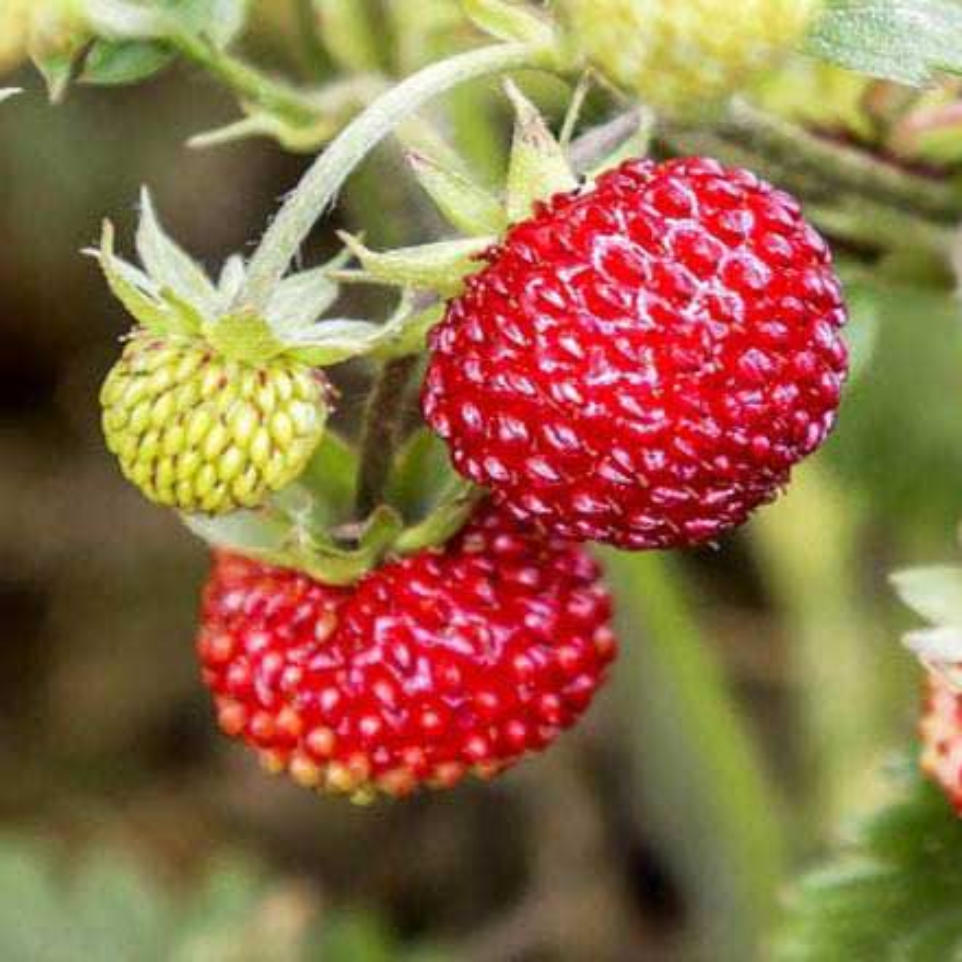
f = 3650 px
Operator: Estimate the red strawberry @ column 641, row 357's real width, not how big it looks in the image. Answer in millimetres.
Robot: It's about 14 mm across.
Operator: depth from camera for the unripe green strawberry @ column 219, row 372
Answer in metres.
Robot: Estimated at 0.121 m.
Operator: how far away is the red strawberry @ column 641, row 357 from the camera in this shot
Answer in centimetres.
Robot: It's 12.0 cm away.
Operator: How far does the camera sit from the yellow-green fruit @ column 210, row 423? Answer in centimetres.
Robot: It's roughly 12.0 cm from the lens.
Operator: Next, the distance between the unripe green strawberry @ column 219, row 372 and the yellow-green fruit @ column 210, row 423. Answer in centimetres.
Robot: 0.2 cm
